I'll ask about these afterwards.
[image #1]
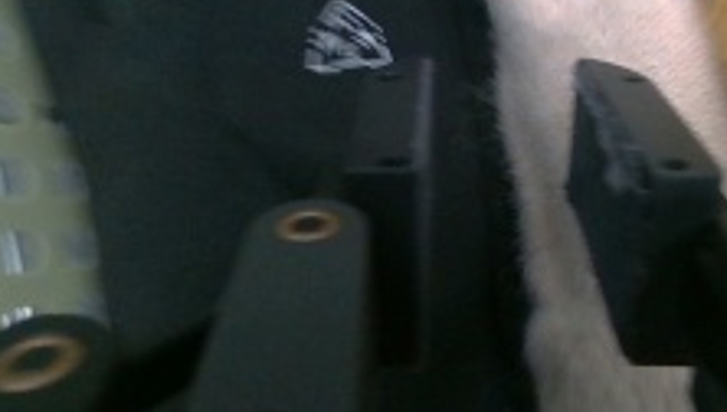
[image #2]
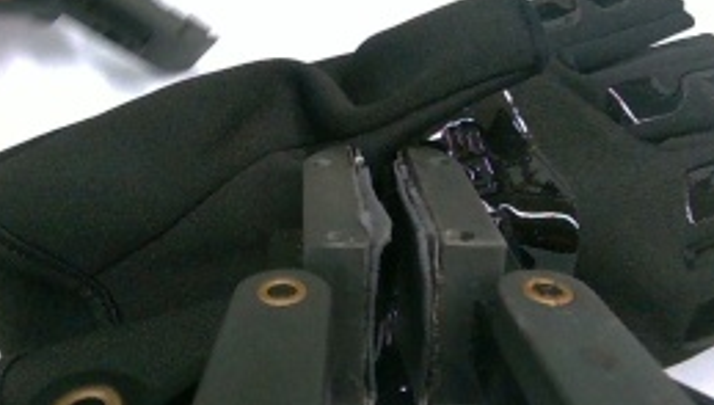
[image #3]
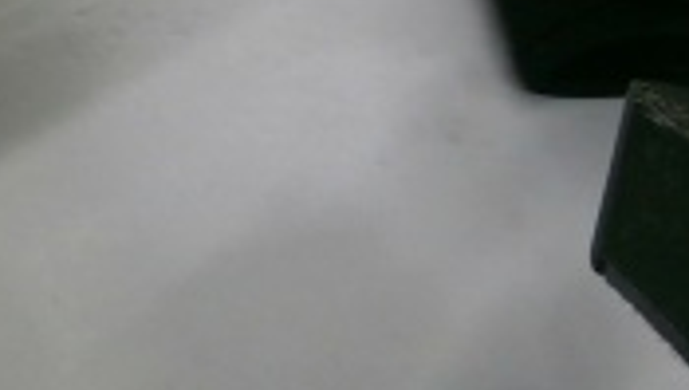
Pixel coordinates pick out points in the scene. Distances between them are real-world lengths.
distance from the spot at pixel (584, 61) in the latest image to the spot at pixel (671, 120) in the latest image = 6 cm.
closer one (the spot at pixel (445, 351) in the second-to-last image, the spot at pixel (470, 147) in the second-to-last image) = The spot at pixel (445, 351) in the second-to-last image.
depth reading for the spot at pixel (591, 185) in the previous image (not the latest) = 13 cm.
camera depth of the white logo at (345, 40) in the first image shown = 13 cm.
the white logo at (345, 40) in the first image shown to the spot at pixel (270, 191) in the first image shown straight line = 3 cm.
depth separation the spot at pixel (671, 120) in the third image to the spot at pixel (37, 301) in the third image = 2 cm.
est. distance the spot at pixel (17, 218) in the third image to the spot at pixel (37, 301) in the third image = 1 cm.
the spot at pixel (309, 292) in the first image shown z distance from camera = 7 cm.
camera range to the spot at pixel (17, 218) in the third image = 11 cm.
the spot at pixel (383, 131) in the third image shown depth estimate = 13 cm.
